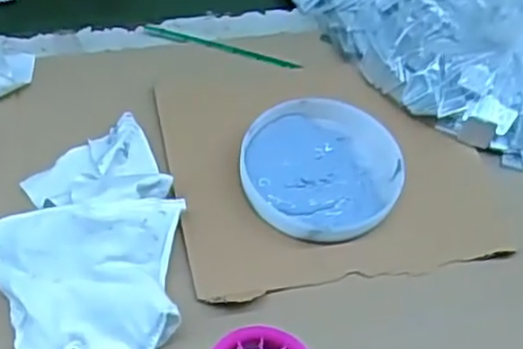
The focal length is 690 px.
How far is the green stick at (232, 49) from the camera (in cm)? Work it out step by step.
Edge pixels: (143, 28), (299, 68)
True size ≈ 11.7 cm
Size in pixels = √((299 - 143)² + (68 - 28)²) = 161 px
Distance = focal length × true size / size in pixels = 690 × 11.7 / 161 = 50.1 cm
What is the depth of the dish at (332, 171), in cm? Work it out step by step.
Edge pixels: (239, 170), (405, 170)
True size ≈ 10.6 cm
Size in pixels = 405 - 239 = 166 px
Distance = focal length × true size / size in pixels = 690 × 10.6 / 166 = 44.1 cm
